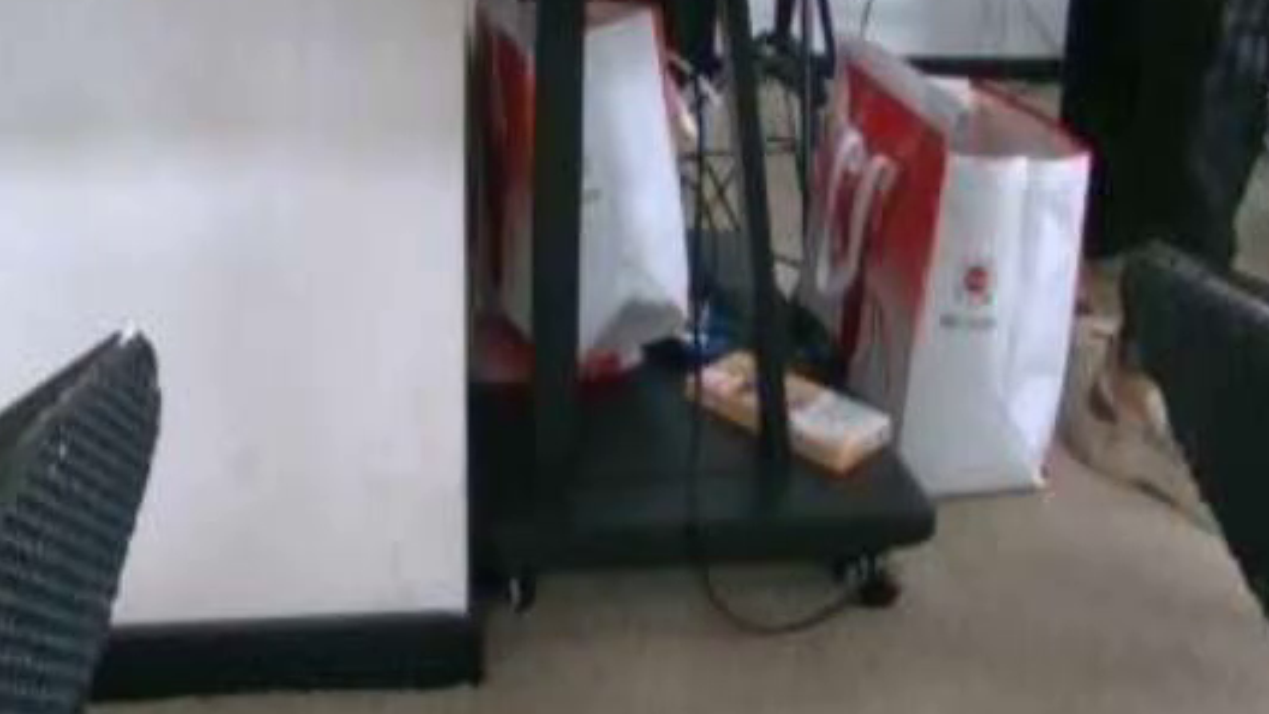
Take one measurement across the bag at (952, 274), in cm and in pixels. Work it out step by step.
Physical span ≈ 29.4 cm
Edges: (807, 256), (1074, 290)
Span in pixels = √((1074 − 807)² + (290 − 256)²) = 269 px
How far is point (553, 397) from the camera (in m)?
1.023
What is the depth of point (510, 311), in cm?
117.0
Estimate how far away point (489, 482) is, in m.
1.033
